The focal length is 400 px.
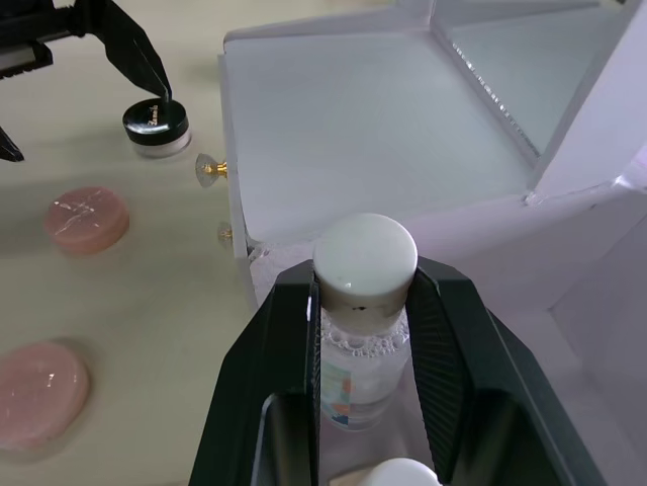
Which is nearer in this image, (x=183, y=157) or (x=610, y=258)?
(x=610, y=258)

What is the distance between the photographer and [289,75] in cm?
21.6

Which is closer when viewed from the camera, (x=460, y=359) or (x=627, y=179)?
(x=460, y=359)

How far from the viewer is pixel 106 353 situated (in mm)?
236

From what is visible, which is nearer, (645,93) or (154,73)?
(645,93)

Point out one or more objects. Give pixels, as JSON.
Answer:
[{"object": "clear bottle", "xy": [356, 380]}]

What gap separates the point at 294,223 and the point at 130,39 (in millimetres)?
143

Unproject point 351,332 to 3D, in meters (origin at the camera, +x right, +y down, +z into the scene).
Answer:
(0.007, 0.024, 0.101)

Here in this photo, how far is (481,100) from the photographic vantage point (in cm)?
20.8

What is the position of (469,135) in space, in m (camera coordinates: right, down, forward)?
(0.070, -0.049, 0.188)

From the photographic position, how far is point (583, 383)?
8.16 inches

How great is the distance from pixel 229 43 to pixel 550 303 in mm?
244

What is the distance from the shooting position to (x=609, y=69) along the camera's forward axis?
0.12 meters

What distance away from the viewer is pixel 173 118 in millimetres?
339

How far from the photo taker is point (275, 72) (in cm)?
21.7

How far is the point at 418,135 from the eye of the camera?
0.19 meters

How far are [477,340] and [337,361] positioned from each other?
0.06 m

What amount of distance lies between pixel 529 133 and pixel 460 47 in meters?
0.09
